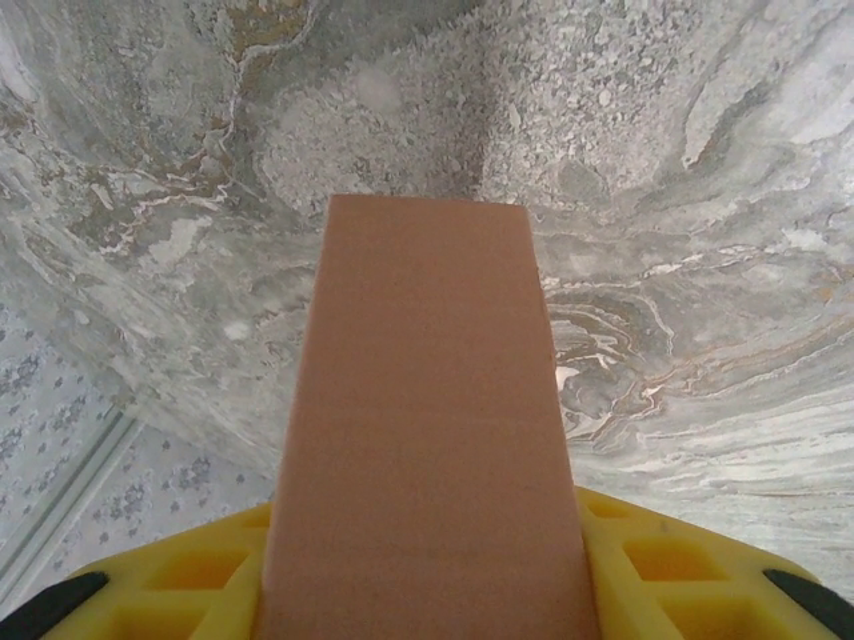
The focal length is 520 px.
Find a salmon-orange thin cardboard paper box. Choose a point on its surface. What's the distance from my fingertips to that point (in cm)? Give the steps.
Where the fingertips would meet: at (434, 517), depth ≈ 9.3 cm
Salmon-orange thin cardboard paper box: at (424, 514), depth ≈ 6.9 cm
Forward = object depth - fingertip depth = 6.9 - 9.3 = -2.4 cm
Right of the fingertips ≈ -0.2 cm
Down from the fingertips ≈ -1.0 cm
Total distance = sqrt(forward^2 + right^2 + down^2) = sqrt((-2.4)^2 + (-0.2)^2 + (-1.0)^2) = 2.6 cm
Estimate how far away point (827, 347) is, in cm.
14.2
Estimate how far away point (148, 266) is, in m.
0.265
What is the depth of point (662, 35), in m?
0.095
